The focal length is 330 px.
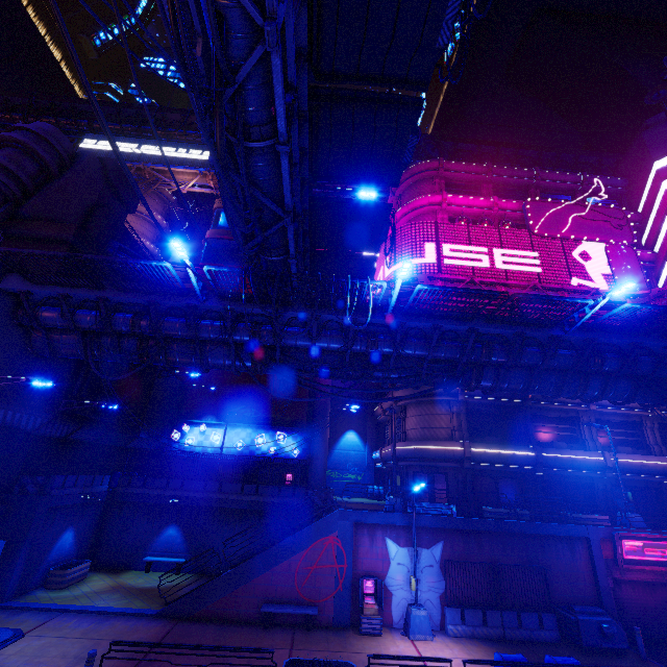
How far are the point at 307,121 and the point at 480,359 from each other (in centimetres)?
1189

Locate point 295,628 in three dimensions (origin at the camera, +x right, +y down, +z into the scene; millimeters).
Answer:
(-1646, 12784, 14430)

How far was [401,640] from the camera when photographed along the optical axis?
14.1 m

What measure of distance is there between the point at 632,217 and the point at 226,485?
43999mm

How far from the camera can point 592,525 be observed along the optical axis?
17.1 meters

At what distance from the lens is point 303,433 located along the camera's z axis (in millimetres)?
30375

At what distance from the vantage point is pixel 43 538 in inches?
658

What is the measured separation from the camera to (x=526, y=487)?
23.4 metres

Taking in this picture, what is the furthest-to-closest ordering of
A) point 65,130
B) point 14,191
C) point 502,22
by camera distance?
1. point 502,22
2. point 65,130
3. point 14,191

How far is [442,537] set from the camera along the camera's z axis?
16.7m

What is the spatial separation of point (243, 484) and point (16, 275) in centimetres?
1704

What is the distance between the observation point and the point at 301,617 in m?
14.9

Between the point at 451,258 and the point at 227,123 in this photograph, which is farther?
the point at 451,258

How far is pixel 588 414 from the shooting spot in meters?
25.6

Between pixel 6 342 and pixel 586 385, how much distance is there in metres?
25.0

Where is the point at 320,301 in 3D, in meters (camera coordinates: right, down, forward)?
(-0.51, -1.25, 13.12)

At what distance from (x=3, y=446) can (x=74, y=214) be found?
15.4 m

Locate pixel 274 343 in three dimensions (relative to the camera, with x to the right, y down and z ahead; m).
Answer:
(-2.52, 0.42, 14.29)

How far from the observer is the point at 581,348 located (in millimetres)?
15109

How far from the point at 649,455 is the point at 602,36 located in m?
54.1

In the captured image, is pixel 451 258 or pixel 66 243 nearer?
pixel 66 243

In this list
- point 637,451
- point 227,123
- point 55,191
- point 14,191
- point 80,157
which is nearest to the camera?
point 227,123

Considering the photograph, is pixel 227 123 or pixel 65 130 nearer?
pixel 227 123
